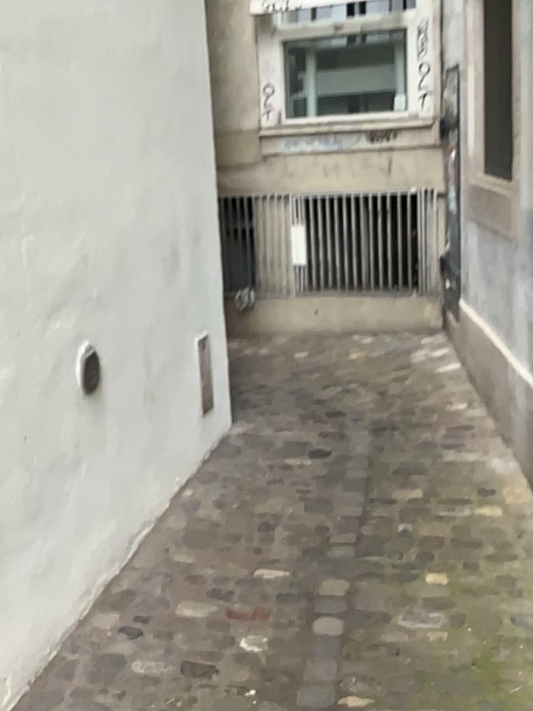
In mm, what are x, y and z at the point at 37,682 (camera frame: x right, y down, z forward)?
(-594, 848, 2832)

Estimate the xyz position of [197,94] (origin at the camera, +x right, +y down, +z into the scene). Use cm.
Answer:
(-28, -103, 439)

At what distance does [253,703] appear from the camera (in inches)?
107

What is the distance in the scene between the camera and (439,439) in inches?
173

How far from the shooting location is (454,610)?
311 centimetres

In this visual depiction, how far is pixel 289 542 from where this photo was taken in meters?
3.58

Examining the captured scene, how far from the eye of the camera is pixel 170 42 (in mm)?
4074

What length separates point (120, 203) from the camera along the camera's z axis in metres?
3.52

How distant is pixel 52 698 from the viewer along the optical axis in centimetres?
276

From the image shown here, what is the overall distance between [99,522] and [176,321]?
101 cm

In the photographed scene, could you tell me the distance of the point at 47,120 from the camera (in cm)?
298

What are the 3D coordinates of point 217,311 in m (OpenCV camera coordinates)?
(-0.21, -0.19, 4.68)

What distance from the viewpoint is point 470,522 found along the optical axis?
3649 millimetres
